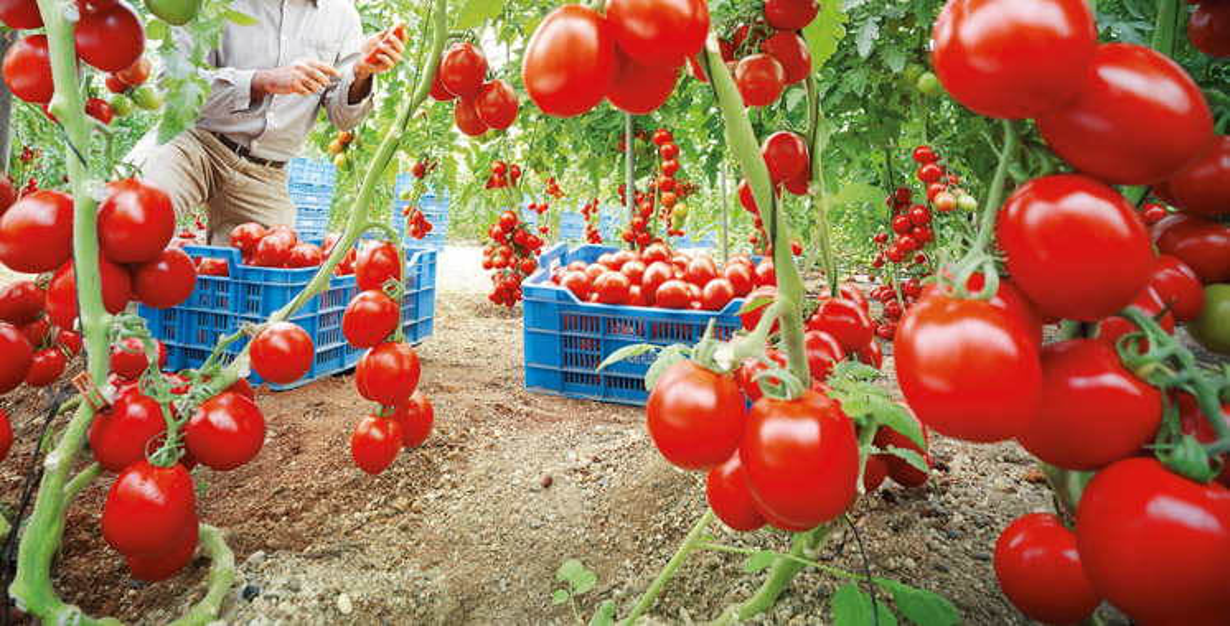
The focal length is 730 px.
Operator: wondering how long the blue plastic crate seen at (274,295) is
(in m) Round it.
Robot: Roughly 0.6 meters.
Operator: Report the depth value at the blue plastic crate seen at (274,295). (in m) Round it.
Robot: Close to 1.5 meters.
